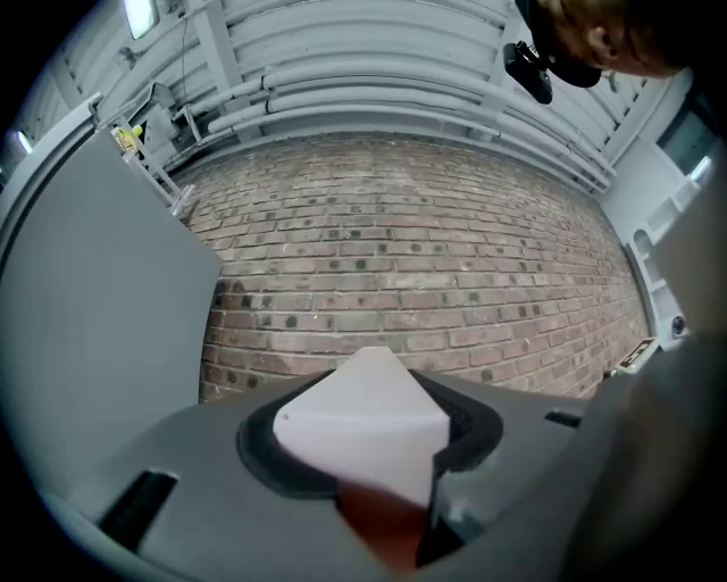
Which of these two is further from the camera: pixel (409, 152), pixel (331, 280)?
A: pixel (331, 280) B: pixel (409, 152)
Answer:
B
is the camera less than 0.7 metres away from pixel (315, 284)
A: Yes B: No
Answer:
A
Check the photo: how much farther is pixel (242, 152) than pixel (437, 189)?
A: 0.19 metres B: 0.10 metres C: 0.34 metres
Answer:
A
